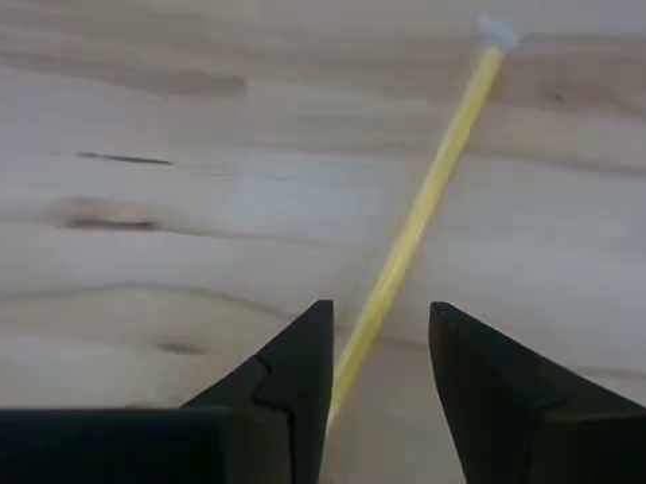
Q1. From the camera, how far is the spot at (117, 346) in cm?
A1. 14.2

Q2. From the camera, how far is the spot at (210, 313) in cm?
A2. 14.2

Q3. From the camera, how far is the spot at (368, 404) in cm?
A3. 13.6

